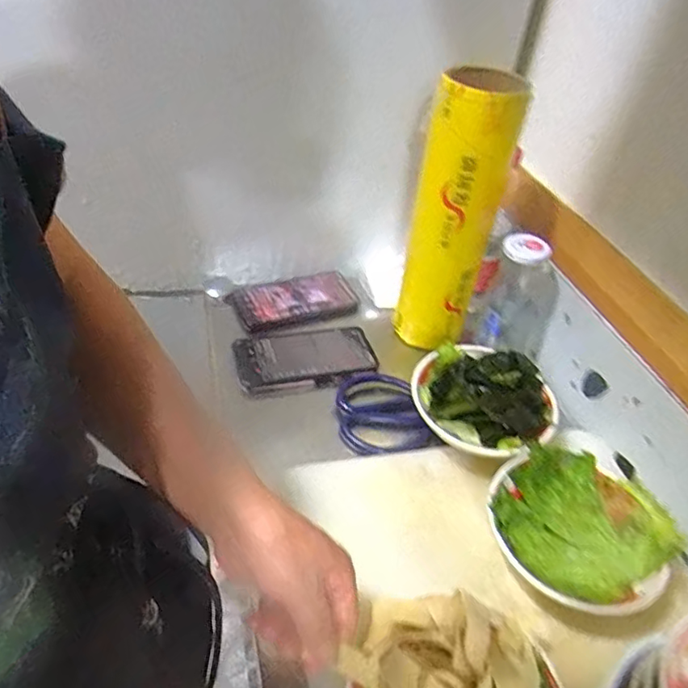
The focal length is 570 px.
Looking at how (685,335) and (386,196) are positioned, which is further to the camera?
(386,196)

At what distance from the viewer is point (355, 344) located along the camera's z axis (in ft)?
2.325

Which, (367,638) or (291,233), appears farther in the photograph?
(291,233)

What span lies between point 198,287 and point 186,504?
446 mm

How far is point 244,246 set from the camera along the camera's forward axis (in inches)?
29.53

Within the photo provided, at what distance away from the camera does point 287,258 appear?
0.767 metres

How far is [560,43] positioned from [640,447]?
500 millimetres

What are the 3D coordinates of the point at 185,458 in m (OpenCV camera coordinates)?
(-0.102, 0.073, 0.365)

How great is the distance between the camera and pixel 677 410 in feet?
1.693

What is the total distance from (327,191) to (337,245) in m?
0.079

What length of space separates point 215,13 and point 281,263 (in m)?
0.300

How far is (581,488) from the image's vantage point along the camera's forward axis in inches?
20.29

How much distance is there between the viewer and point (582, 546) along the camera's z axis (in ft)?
1.582

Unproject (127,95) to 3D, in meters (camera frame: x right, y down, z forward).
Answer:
(-0.254, -0.291, 0.666)

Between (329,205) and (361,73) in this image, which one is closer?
(361,73)

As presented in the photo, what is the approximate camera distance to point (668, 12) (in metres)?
0.479

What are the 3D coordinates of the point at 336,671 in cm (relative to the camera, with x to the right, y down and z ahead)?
(-0.5, 20.1, 34.8)

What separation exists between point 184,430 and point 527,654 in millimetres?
264

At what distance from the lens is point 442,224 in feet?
1.979

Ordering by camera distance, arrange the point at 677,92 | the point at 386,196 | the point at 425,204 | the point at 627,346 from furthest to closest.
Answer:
1. the point at 386,196
2. the point at 425,204
3. the point at 627,346
4. the point at 677,92

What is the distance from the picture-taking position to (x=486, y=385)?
21.84 inches

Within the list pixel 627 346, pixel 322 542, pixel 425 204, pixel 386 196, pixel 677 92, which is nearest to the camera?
pixel 322 542

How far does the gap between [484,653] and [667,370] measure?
326 mm
